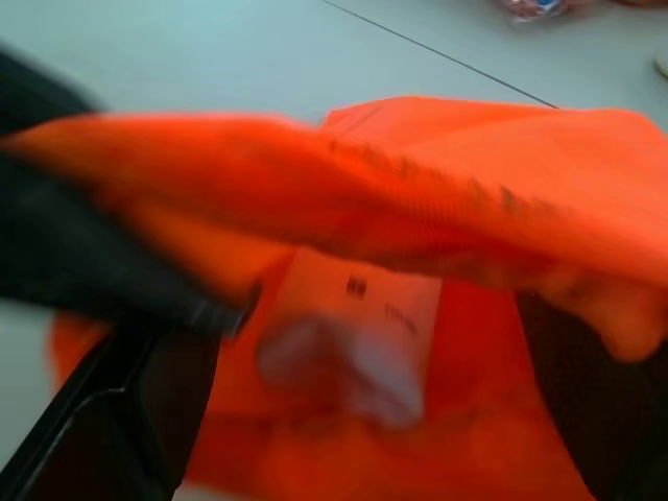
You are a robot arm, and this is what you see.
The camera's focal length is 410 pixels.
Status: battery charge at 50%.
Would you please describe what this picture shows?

A blurry close-up shows bright orange fabric with a pale, blurred item among its folds, dark gripper parts at the edges, and a light grey surface behind.

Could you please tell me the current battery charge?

The battery charge is 50%.

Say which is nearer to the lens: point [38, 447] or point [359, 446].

It looks like point [38, 447] is nearer.

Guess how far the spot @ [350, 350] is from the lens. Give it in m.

About 0.092 meters from the camera.

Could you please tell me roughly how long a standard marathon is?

A standard marathon is about 42.2 kilometres long.

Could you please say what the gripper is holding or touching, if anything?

The dark gripper at the left appears to be touching the orange cloth.

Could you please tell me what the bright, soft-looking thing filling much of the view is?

A piece of orange fabric

